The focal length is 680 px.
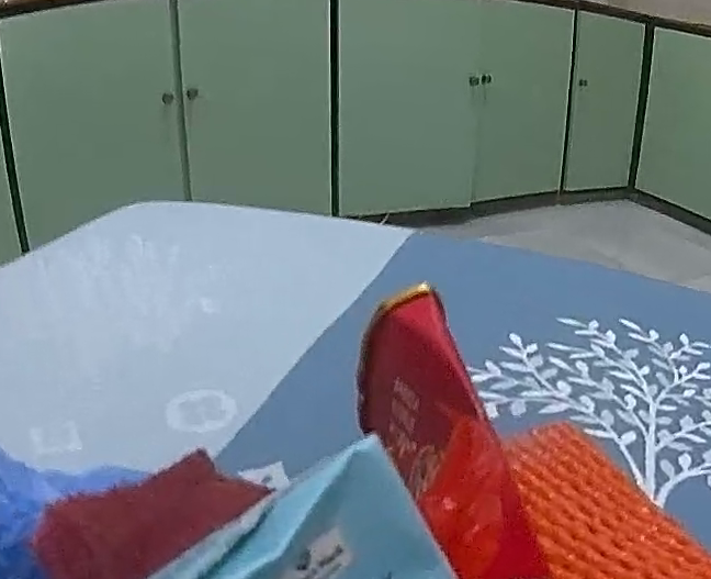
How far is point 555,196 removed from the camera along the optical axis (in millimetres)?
2404

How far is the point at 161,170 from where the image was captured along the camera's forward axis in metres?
1.65

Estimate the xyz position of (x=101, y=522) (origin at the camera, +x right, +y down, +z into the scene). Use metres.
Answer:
(-0.053, 0.046, 0.125)

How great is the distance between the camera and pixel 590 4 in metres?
2.16

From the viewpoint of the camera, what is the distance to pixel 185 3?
1524mm

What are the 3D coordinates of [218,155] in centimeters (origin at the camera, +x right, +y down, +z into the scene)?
(-34.8, -35.9, 171.5)

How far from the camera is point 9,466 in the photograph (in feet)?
0.54

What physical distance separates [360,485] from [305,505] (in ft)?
0.04

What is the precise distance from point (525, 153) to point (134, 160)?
128.0 cm

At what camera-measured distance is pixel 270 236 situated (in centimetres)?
48.8

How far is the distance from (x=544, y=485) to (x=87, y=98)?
1550 mm

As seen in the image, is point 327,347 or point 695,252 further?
point 695,252

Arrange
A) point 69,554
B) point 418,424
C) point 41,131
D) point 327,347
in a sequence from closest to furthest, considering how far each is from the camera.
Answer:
point 69,554 → point 418,424 → point 327,347 → point 41,131

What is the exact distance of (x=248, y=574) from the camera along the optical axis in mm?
86

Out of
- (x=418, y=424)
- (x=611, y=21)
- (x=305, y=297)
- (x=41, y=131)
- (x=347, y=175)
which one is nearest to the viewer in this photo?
(x=418, y=424)

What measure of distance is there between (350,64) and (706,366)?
1.62 m

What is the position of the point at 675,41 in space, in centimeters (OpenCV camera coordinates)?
(119.0, -100.4, 223.7)

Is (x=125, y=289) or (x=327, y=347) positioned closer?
(x=327, y=347)

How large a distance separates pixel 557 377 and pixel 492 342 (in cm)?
4.5

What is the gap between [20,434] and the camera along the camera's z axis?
0.27 meters

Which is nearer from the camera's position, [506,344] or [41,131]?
[506,344]

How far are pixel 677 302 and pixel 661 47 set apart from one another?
91.71 inches

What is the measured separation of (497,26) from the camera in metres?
1.98
